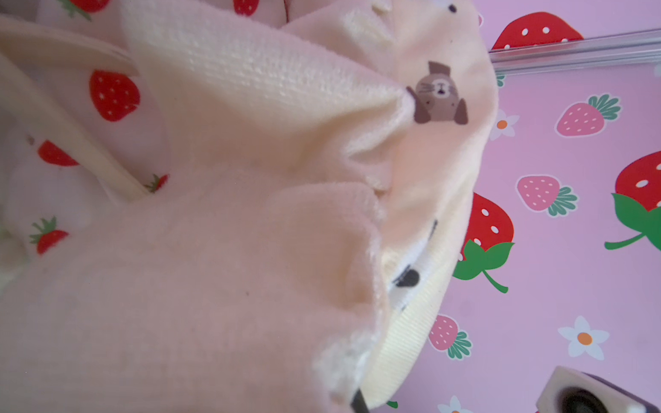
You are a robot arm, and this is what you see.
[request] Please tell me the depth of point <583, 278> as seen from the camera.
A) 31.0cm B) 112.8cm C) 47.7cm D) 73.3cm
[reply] C
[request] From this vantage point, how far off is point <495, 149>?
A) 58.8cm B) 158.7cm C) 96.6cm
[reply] A
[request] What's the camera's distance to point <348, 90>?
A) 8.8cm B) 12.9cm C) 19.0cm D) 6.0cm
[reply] A
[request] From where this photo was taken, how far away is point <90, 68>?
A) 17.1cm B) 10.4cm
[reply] B
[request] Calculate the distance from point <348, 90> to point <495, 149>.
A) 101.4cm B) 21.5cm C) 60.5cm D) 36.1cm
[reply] C
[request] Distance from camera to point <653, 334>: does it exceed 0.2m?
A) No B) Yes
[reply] B
